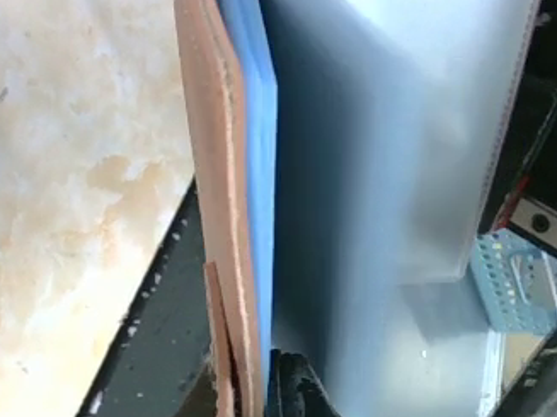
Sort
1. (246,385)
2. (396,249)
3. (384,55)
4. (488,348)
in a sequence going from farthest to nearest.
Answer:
(488,348)
(396,249)
(384,55)
(246,385)

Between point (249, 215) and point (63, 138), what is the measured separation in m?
0.195

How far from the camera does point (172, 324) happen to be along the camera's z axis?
33.2cm

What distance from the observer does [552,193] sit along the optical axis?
219 mm

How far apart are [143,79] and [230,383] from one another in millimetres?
253

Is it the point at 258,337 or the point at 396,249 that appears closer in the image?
the point at 258,337

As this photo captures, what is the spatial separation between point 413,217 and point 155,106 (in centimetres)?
19.8

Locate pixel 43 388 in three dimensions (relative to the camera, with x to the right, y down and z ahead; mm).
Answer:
(-86, 66, 261)

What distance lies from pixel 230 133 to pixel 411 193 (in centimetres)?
7.4

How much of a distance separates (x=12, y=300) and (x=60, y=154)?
62mm

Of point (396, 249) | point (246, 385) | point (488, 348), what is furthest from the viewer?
point (488, 348)

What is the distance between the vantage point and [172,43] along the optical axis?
365 millimetres

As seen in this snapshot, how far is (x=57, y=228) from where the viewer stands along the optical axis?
0.278 meters

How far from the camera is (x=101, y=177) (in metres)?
0.306

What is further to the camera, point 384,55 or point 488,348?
point 488,348

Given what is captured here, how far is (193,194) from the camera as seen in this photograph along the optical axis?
1.194 ft

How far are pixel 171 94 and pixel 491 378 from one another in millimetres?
625

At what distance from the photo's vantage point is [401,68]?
0.156 m

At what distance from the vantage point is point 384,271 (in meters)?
0.183

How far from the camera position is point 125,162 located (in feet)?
1.052

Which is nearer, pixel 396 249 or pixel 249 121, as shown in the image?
pixel 249 121

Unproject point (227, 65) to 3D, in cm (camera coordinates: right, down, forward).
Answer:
(-0.8, -2.1, 10.9)

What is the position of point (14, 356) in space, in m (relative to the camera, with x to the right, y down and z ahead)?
(-0.093, 0.052, 0.252)
